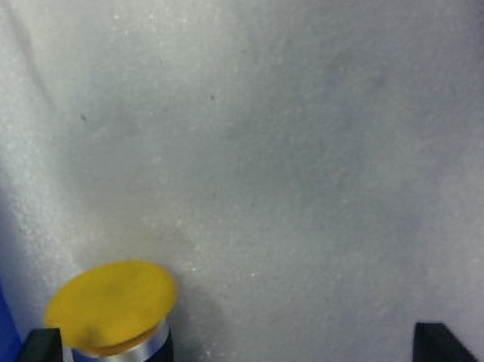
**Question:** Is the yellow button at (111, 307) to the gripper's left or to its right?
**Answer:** left

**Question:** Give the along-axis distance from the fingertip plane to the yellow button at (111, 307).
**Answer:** 0.009 metres

